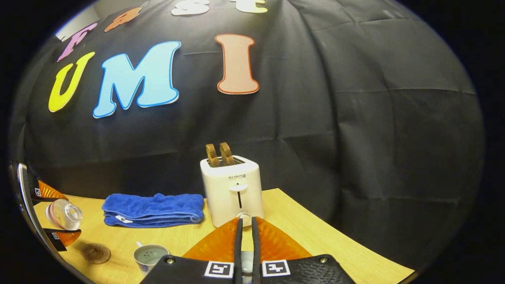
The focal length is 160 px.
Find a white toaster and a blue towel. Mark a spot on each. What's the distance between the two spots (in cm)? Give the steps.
White toaster: at (232, 181), depth ≈ 31.1 cm
Blue towel: at (158, 211), depth ≈ 35.1 cm
Gap in the image plane ≈ 23.2 cm
Depth gap = 35.1 - 31.1 = 4.0 cm
Distance = √(gap in the image plane² + depth gap²) = √(23.2² + 4.0²) = 23.5 cm
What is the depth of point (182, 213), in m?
0.347
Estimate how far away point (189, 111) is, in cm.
49.2
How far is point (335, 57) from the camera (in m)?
0.444
